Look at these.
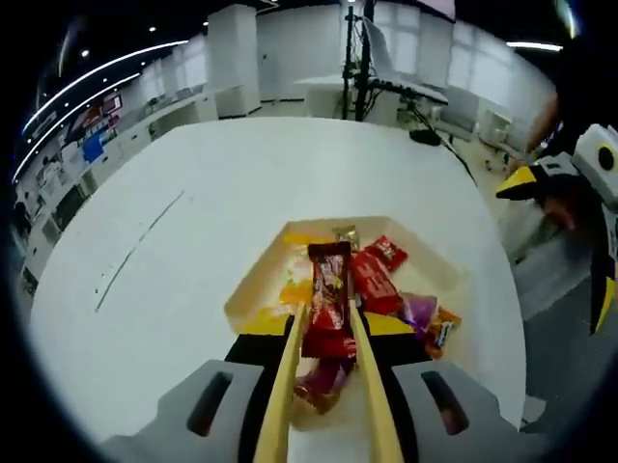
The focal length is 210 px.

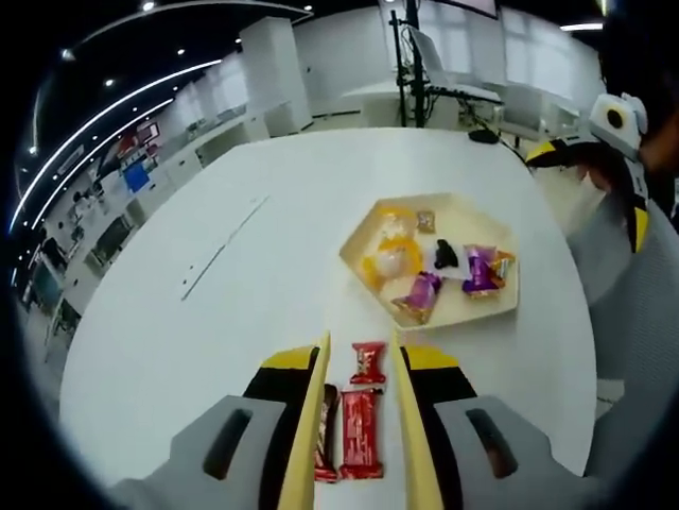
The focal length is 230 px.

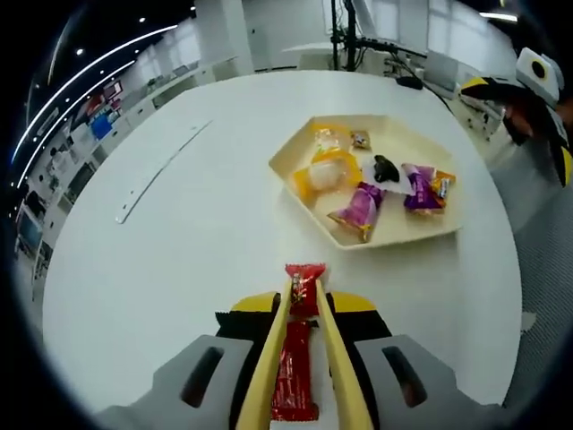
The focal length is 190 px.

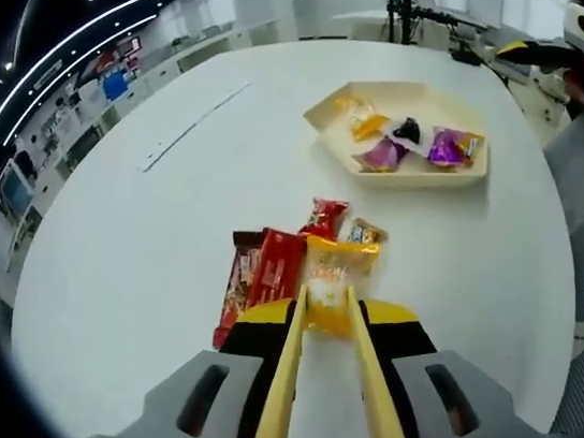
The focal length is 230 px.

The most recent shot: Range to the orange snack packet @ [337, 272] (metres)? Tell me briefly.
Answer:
0.144 m from the camera.
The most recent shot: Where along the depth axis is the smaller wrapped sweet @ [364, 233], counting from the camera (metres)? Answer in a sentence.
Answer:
The smaller wrapped sweet @ [364, 233] sits about 0.167 m away.
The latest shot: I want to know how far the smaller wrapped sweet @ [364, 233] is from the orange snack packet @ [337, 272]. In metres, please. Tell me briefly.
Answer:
About 0.042 m, straight-line.
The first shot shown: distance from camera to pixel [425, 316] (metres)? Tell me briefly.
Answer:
0.152 m.
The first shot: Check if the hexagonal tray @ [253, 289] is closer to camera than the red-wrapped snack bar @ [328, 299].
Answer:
No
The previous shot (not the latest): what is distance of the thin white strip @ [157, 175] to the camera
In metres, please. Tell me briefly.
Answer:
About 0.268 m from the camera.
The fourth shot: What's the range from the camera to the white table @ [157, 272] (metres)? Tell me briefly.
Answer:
Roughly 0.196 m.
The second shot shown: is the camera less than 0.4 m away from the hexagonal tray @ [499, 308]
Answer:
Yes
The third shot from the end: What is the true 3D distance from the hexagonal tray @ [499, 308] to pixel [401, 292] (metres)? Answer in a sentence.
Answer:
I'd say 0.104 m.
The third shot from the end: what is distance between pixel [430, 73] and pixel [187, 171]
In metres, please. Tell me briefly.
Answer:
About 2.243 m, straight-line.
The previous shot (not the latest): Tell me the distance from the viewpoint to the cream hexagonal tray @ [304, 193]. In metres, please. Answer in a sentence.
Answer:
That's 0.182 m.
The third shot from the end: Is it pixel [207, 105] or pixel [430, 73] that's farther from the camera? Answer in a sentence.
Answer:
It would be pixel [207, 105].
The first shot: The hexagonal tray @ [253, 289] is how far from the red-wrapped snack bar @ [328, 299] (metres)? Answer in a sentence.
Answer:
I'd say 0.075 m.
